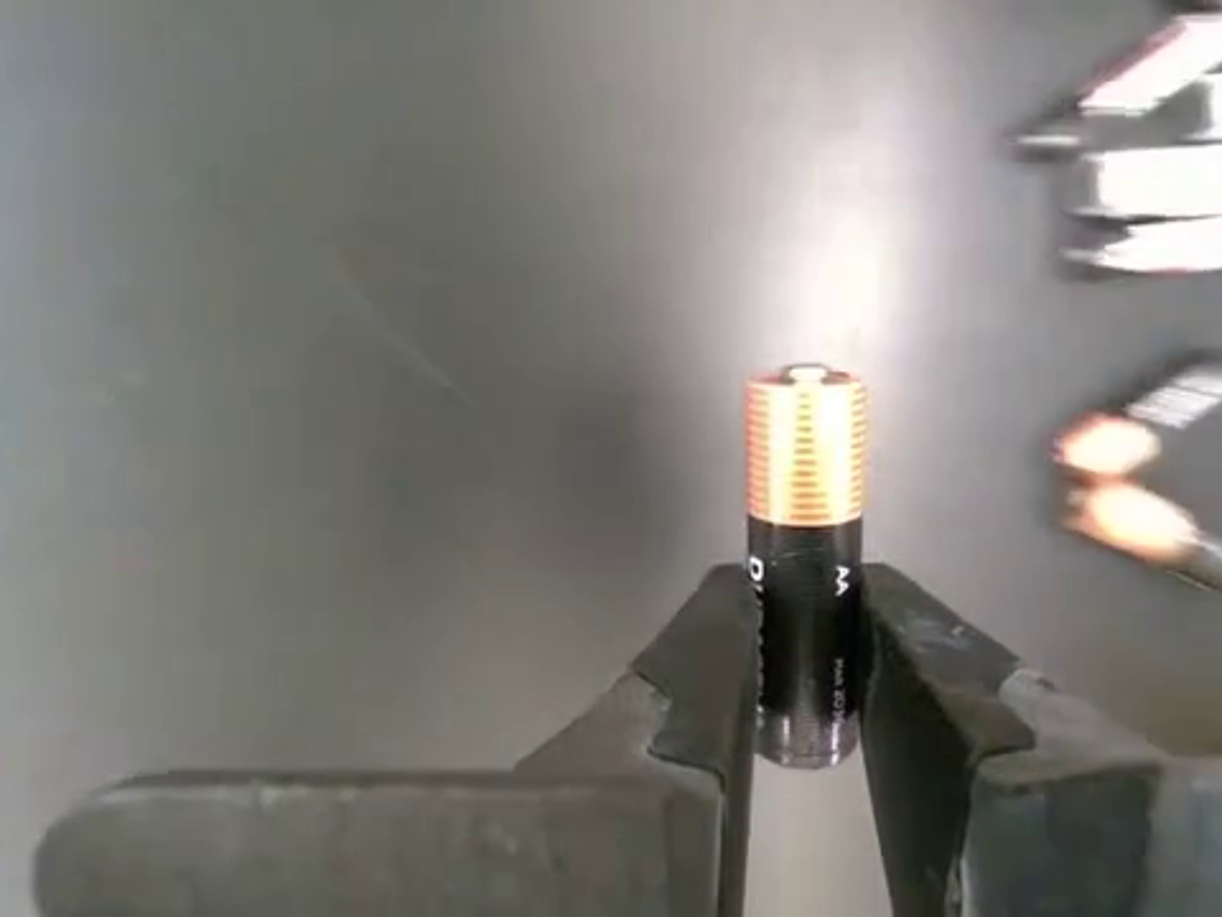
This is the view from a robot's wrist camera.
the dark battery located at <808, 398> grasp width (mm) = 13
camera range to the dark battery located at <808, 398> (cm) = 9.2
